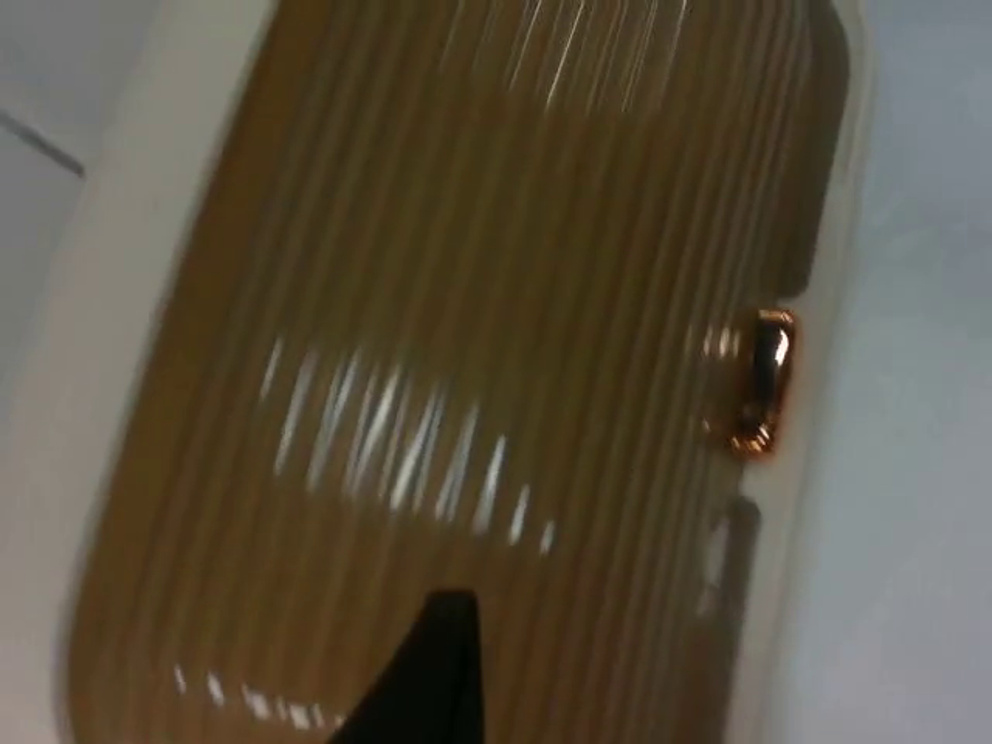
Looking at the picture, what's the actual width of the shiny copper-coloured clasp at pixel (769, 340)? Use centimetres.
1.4 centimetres
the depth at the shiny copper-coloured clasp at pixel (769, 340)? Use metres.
0.283 metres
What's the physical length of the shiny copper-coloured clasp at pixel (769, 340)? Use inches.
1.8 inches
